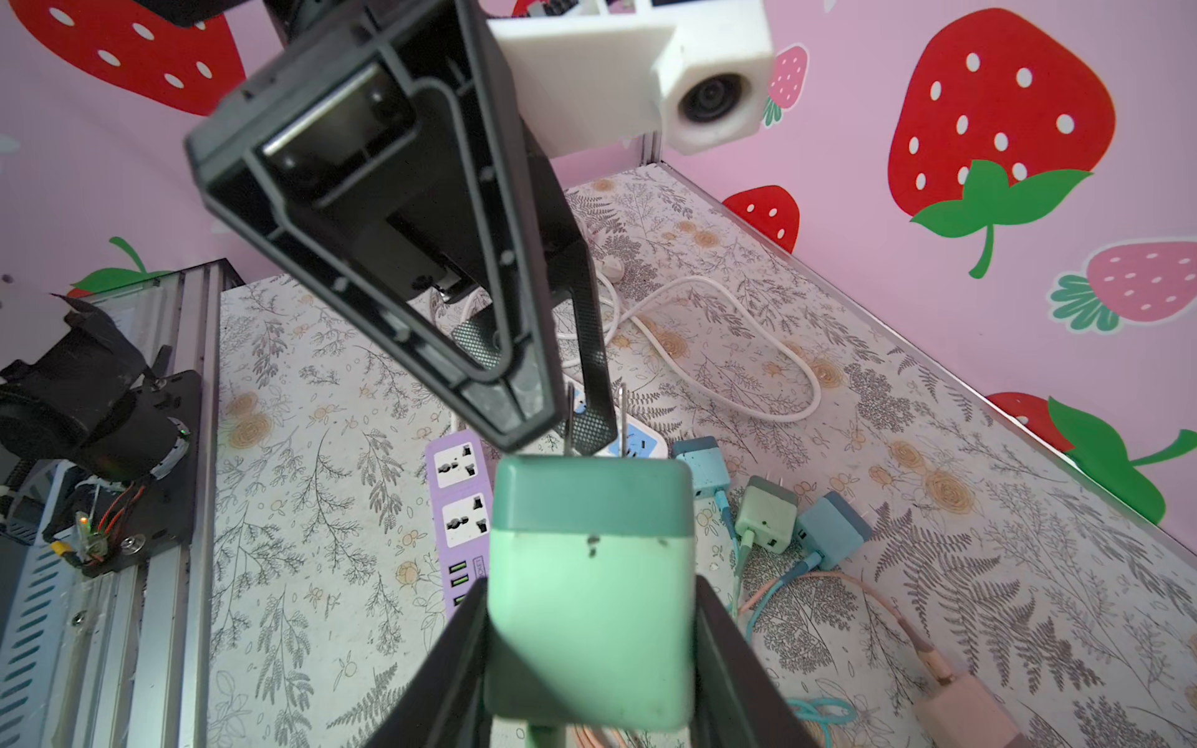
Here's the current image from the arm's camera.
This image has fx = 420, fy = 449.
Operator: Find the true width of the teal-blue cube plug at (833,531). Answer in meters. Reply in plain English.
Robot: Edge to edge, the teal-blue cube plug at (833,531) spans 0.050 m.
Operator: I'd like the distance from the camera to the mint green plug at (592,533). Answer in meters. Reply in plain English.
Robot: In camera coordinates, the mint green plug at (592,533) has a depth of 0.078 m.
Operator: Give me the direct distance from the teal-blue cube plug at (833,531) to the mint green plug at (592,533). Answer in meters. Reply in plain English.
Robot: The direct distance between the teal-blue cube plug at (833,531) and the mint green plug at (592,533) works out to 0.338 m.
